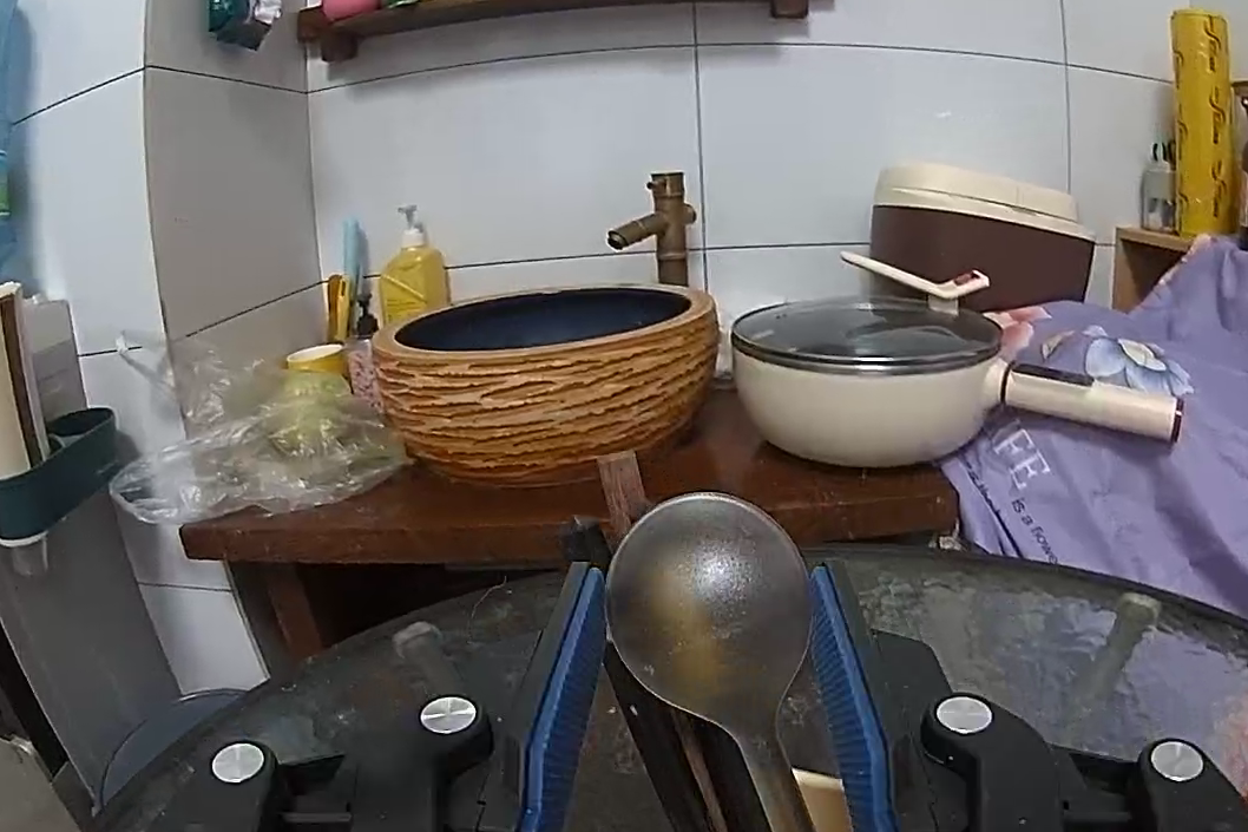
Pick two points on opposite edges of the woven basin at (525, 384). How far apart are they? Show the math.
True span ≈ 34.1 cm
Opposite edges: (381, 400), (713, 372)
Apparent span = √((713 − 381)² + (400 − 372)²) = 333 px
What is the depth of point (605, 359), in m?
0.64
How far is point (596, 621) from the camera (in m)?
0.11
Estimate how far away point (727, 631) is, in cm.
12.1
